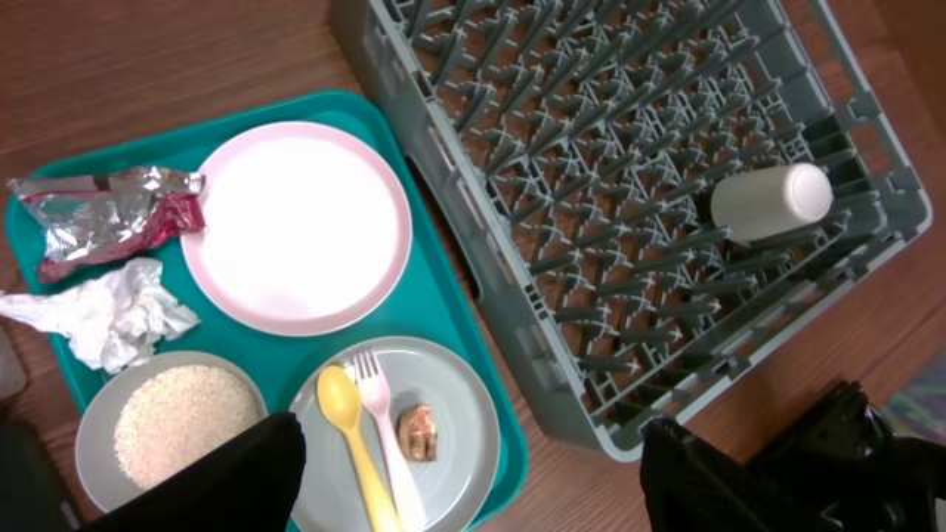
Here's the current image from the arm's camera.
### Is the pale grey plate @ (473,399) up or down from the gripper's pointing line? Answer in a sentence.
Go down.

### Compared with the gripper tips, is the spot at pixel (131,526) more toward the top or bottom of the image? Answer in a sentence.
The spot at pixel (131,526) is nearer the bottom of the image than the gripper tips.

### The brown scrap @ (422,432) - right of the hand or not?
no

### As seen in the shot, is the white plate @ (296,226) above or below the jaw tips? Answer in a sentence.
The white plate @ (296,226) appears above the jaw tips in the shot.

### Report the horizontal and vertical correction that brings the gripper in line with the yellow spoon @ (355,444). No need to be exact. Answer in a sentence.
Jog 10 cm left and 24 cm down.

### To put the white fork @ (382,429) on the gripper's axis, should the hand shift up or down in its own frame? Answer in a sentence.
In the tool frame, the vertical direction toward the white fork @ (382,429) is down.

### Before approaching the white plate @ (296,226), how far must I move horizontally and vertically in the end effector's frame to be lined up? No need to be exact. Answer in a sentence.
The sideways and vertical offset from the gripper's axis to the white plate @ (296,226) is 16 cm left and 8 cm down.

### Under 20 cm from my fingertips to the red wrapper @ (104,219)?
no

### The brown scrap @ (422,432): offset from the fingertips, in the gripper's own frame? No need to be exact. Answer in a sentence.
Move the gripper 4 cm left, 24 cm down and 24 cm forward.

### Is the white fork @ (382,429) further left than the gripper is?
yes

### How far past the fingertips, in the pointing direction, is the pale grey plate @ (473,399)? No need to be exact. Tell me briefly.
27 cm in the pointing direction.

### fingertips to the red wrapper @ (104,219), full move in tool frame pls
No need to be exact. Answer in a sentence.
The hand-frame displacement from the fingertips to the red wrapper @ (104,219) is 27 cm left, 5 cm down and 25 cm forward.

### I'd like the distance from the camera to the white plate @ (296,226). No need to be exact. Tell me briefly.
42 cm, roughly.

